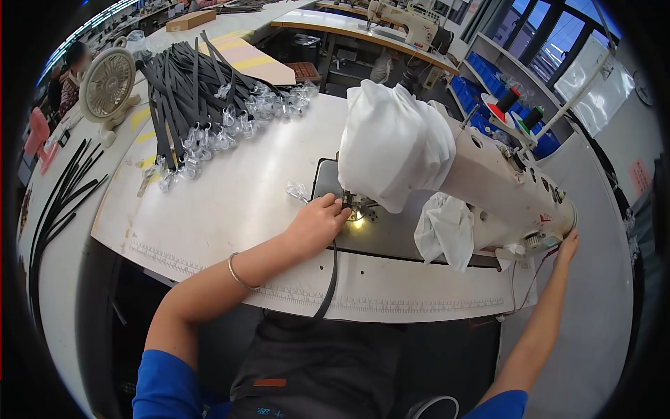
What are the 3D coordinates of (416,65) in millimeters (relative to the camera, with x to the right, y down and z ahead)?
(563, -1075, 1290)

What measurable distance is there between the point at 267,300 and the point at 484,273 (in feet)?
1.491

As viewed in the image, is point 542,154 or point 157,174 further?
point 542,154

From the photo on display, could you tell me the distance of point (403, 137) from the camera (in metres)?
0.171

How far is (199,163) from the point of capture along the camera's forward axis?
340 millimetres

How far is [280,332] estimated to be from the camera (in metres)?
0.398

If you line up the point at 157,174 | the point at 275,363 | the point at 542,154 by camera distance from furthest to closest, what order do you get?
the point at 542,154, the point at 275,363, the point at 157,174

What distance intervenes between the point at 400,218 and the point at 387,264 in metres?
0.098

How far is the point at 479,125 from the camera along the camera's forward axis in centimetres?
157.9

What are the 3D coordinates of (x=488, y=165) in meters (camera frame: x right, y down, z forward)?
(0.178, -0.052, 0.212)

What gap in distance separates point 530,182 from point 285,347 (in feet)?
1.822

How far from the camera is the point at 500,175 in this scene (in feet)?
0.705

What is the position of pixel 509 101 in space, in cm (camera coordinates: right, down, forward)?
(41.9, -26.6, 36.4)

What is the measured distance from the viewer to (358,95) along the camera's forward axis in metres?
0.196

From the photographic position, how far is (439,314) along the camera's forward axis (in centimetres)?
33.5

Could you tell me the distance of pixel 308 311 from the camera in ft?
0.951

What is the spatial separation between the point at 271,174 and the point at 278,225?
0.104 m

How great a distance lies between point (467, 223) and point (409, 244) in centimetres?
13.2

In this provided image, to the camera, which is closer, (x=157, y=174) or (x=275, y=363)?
(x=157, y=174)

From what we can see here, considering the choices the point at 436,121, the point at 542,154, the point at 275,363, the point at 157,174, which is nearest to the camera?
the point at 436,121

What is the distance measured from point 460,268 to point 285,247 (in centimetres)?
34.8

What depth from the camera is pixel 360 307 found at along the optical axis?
31.5 centimetres

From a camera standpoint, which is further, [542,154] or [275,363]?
[542,154]
